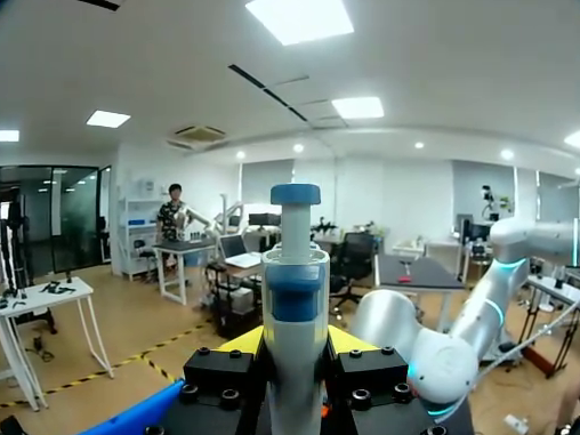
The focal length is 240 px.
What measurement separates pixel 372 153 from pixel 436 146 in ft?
4.878

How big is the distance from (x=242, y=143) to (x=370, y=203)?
9.640ft

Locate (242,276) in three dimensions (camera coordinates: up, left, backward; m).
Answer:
(-0.478, 0.385, -1.900)

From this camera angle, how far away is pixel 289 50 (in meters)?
1.748

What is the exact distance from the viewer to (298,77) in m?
2.224

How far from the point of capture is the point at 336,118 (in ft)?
11.068

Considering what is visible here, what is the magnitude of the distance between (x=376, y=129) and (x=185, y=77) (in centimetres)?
279.0

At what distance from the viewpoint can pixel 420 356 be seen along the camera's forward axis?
0.240 metres

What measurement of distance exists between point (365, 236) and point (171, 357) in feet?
9.116

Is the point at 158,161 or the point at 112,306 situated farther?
the point at 158,161

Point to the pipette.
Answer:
(295,284)

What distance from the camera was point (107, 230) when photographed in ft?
15.353

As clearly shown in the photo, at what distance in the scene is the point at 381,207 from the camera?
16.289 feet

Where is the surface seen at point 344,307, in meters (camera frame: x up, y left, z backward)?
(-1.153, -0.699, -2.913)

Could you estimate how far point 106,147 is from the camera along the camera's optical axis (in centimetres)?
396.1

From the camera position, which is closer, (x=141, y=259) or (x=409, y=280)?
(x=409, y=280)

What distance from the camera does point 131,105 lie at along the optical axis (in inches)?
95.85

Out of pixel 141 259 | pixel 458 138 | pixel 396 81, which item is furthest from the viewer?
pixel 141 259
